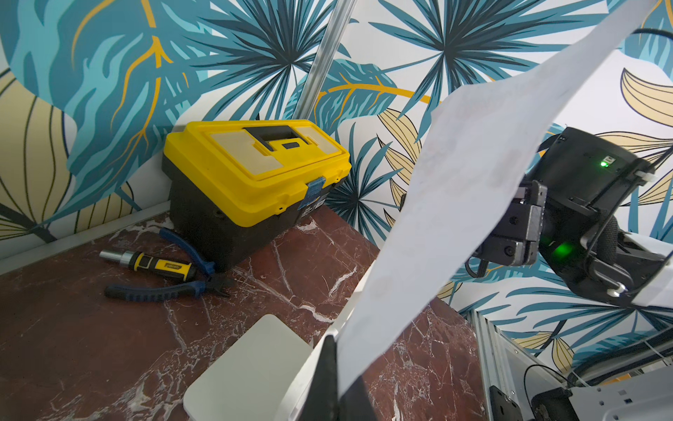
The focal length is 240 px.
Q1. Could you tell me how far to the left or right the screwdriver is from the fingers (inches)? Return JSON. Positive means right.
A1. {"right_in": -10.3}

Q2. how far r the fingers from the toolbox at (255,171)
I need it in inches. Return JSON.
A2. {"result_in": 11.1}

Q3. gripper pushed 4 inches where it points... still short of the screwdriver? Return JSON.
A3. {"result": true}

